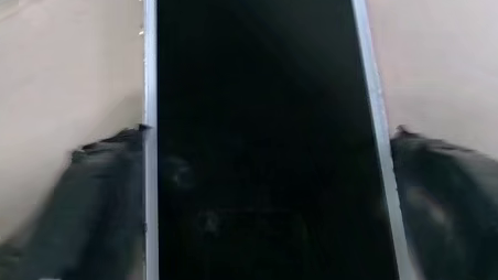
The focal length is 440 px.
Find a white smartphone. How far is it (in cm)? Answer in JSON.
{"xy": [278, 272], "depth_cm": 9.1}
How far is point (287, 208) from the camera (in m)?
0.095
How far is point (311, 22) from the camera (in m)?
0.111
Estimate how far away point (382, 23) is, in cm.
11.6
